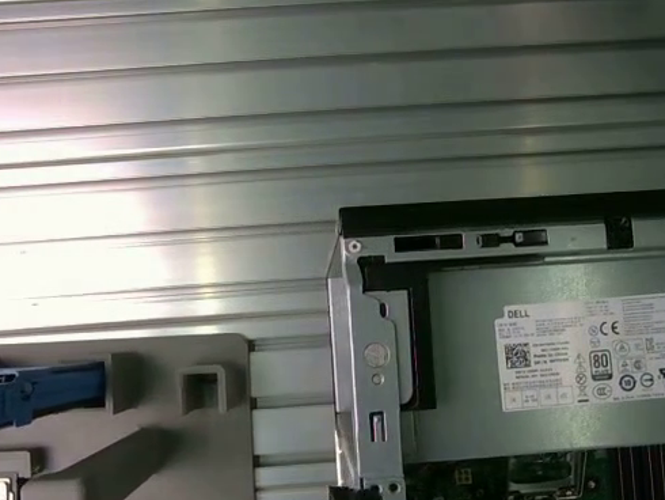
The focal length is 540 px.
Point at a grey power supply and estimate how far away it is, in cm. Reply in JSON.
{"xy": [566, 363], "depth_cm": 21.7}
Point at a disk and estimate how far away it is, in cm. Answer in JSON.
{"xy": [2, 393], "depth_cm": 22.0}
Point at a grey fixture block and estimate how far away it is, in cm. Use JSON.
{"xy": [91, 477], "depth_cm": 23.7}
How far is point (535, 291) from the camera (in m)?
0.217
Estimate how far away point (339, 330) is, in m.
0.368
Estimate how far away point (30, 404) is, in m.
0.247
